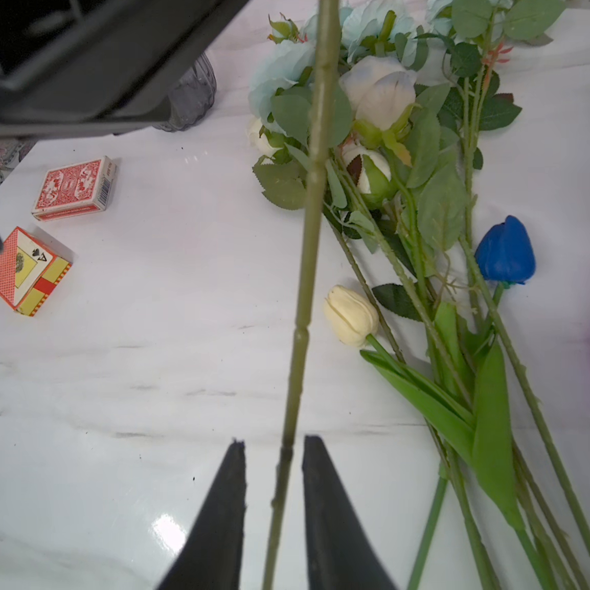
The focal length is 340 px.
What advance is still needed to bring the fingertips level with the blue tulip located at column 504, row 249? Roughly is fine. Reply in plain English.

Still 15 cm.

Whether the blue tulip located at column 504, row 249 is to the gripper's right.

yes

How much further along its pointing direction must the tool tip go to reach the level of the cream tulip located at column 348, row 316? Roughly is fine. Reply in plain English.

14 cm in the pointing direction.

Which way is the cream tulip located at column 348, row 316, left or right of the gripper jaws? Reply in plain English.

Confirmed: right.

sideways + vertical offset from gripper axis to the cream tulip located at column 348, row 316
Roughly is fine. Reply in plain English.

Shift 5 cm to the right and 5 cm down.

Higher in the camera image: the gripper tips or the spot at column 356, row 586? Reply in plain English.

The gripper tips are higher in the camera image.

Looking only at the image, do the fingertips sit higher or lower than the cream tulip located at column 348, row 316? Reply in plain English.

In the image, the fingertips appear lower than the cream tulip located at column 348, row 316.

